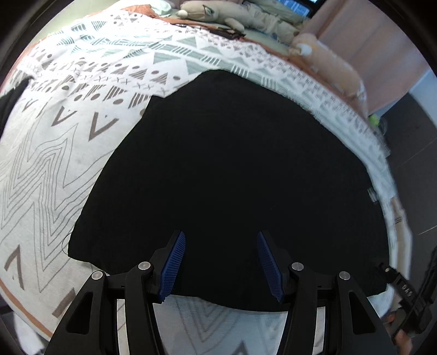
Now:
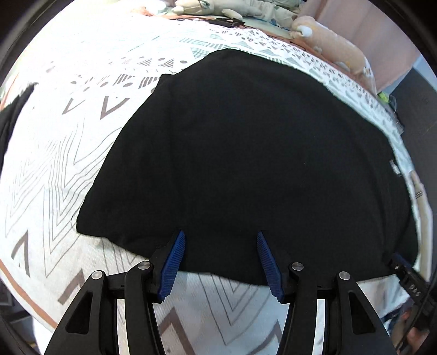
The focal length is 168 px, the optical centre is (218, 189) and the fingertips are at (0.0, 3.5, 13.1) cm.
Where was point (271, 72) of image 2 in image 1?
[262, 100]
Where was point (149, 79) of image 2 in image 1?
[140, 97]
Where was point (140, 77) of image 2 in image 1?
[132, 93]
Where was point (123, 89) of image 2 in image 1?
[113, 107]
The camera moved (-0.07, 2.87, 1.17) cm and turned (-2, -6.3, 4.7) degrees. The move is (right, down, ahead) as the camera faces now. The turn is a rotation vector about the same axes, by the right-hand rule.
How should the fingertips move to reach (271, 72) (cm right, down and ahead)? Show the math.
Same point in image 1: (262, 100)
Lens distortion: too large to triangulate
Depth ≈ 22.6 cm
Right of the camera ≈ 8.9 cm
Down from the camera ≈ -20.0 cm
From the fingertips = (right, down, depth) − fingertips = (8.9, -20.0, 22.6) − (0.0, 3.5, 13.1) = (8.9, -23.5, 9.5) cm
Is that point where the fingertips would close? no
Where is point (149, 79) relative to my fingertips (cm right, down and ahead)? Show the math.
Same point in image 1: (140, 97)
Lens distortion: too large to triangulate
Depth ≈ 18.1 cm
Right of the camera ≈ -9.6 cm
Down from the camera ≈ -15.2 cm
From the fingertips = (right, down, depth) − fingertips = (-9.6, -15.2, 18.1) − (0.0, 3.5, 13.1) = (-9.6, -18.7, 5.0) cm
Is that point where the fingertips would close? no
